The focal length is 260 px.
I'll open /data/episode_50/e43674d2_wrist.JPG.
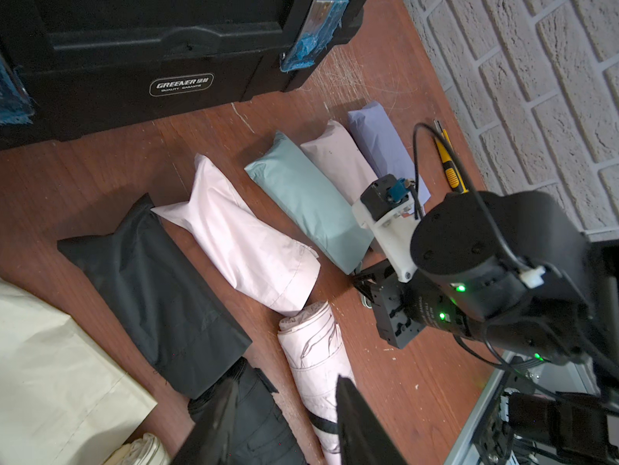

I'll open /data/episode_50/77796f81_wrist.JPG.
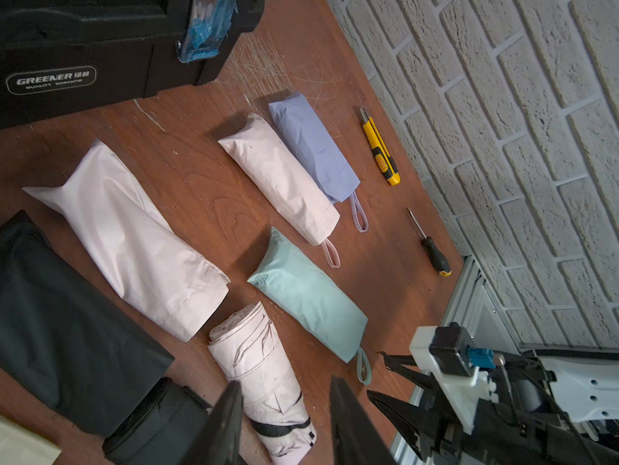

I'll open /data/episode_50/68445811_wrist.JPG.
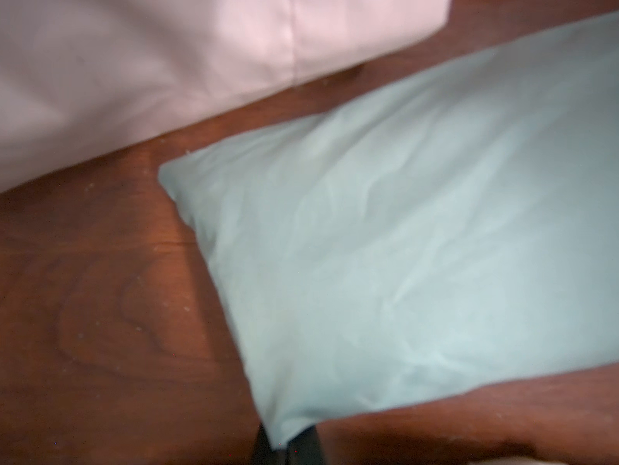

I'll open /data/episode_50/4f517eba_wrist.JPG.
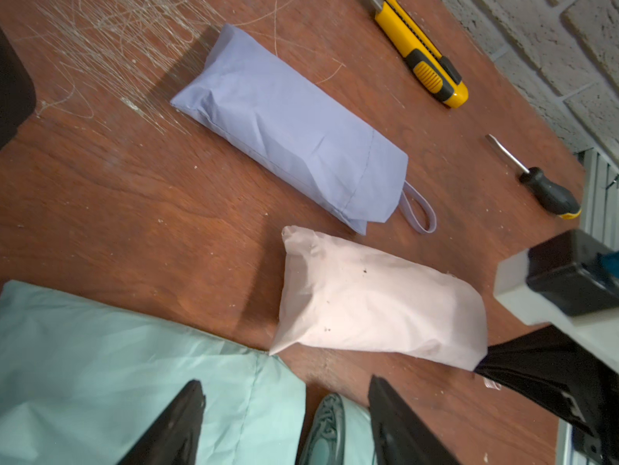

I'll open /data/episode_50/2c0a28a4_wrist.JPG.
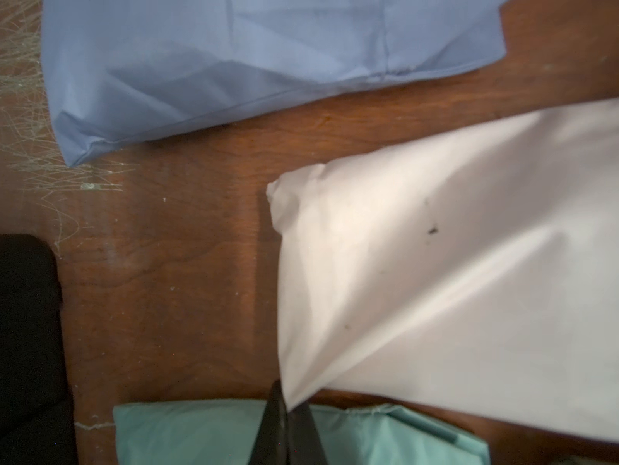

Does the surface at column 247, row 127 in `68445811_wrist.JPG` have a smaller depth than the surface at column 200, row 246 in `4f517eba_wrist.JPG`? Yes.
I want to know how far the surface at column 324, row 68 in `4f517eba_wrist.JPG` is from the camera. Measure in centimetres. 25.6
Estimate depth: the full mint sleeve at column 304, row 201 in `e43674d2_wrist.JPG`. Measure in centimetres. 30.2
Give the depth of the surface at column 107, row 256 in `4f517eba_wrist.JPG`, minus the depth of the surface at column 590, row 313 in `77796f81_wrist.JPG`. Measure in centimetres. -48.5
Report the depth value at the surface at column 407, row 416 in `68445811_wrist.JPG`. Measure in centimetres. 10.0
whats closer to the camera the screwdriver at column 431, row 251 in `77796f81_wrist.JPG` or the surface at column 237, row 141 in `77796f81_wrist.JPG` surface at column 237, row 141 in `77796f81_wrist.JPG`
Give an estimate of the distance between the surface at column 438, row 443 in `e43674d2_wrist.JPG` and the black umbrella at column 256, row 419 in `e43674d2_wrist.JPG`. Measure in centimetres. 30.4
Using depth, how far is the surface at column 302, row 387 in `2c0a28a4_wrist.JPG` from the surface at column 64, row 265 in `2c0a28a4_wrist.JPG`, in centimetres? 17.0
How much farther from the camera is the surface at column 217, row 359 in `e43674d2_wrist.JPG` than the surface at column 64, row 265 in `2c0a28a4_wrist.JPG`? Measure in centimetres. 6.4
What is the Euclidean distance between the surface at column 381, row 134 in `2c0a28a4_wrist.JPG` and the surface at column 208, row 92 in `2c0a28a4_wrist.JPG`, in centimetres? 6.1
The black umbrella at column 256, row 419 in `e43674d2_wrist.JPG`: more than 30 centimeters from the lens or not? No.
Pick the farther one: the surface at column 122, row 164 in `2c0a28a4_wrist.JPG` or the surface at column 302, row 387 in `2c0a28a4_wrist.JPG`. surface at column 122, row 164 in `2c0a28a4_wrist.JPG`
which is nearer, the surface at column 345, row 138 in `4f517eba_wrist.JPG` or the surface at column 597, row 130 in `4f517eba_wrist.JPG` surface at column 345, row 138 in `4f517eba_wrist.JPG`
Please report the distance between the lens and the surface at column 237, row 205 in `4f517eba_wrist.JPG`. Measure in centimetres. 18.6
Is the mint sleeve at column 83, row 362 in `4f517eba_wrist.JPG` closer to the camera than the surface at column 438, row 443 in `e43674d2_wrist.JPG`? Yes.
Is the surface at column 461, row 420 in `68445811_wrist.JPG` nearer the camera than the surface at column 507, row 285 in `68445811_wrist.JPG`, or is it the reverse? surface at column 507, row 285 in `68445811_wrist.JPG`
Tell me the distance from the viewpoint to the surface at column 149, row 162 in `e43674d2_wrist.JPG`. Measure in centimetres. 25.5
